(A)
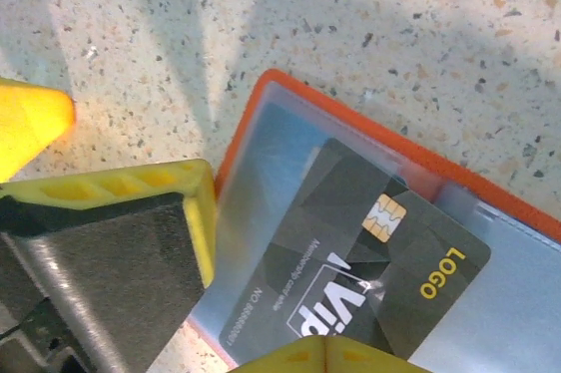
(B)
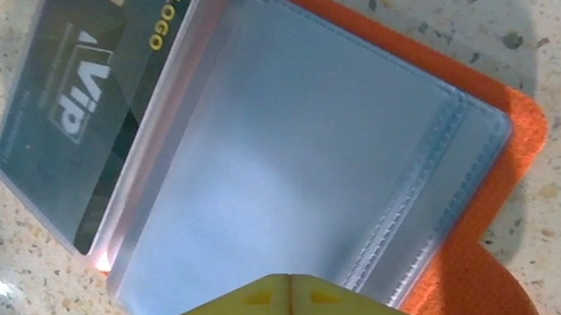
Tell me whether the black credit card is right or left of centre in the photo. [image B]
left
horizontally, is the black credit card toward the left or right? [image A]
right
